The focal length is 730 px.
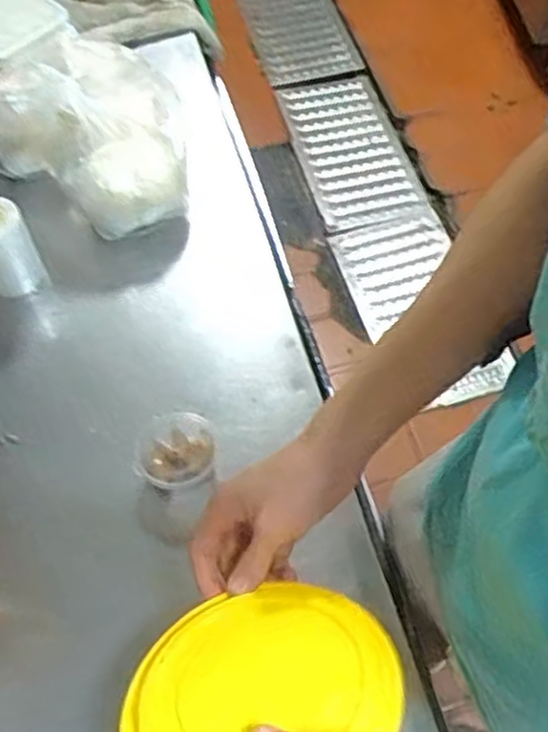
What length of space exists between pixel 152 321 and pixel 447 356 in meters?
0.357

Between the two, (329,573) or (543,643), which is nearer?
(543,643)

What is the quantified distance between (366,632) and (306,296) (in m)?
1.346

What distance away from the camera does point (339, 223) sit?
1.906m

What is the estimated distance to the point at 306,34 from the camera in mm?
2408

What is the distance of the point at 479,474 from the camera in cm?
41.7

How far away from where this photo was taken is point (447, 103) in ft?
6.795

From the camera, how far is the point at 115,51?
83.4 centimetres

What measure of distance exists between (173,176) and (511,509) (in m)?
0.546

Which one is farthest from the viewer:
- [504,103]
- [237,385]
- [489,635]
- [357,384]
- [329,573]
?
[504,103]

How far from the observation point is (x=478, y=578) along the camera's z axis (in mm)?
410

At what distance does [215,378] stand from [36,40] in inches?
18.33

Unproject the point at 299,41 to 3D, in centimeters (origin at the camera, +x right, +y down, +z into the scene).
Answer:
(8.4, -100.6, 238.4)

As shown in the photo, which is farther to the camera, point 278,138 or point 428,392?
point 278,138

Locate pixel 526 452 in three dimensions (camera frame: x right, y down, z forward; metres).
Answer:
(0.131, 0.045, 0.369)

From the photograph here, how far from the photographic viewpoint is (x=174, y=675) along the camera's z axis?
0.434m

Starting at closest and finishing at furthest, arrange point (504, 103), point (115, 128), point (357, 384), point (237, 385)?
1. point (357, 384)
2. point (237, 385)
3. point (115, 128)
4. point (504, 103)

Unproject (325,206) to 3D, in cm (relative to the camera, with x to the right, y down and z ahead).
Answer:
(13.4, -40.5, 191.9)

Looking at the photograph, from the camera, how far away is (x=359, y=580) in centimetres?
61.5

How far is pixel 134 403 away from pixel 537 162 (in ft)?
1.370

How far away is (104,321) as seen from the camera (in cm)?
74.1

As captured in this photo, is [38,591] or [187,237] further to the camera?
[187,237]

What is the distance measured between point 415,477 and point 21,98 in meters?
0.513
